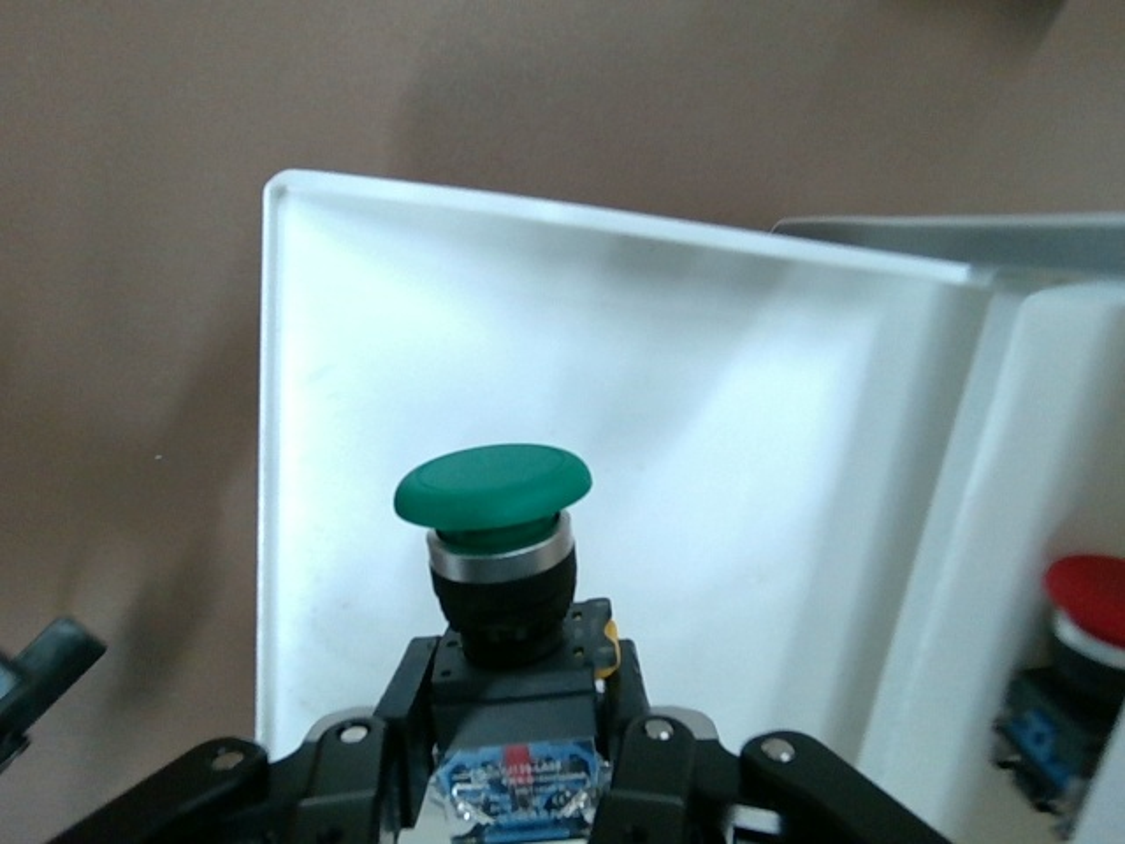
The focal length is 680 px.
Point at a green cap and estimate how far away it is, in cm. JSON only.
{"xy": [494, 500], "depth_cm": 13.2}
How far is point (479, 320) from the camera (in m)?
0.228
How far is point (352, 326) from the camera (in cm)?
22.0
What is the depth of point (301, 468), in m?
0.234
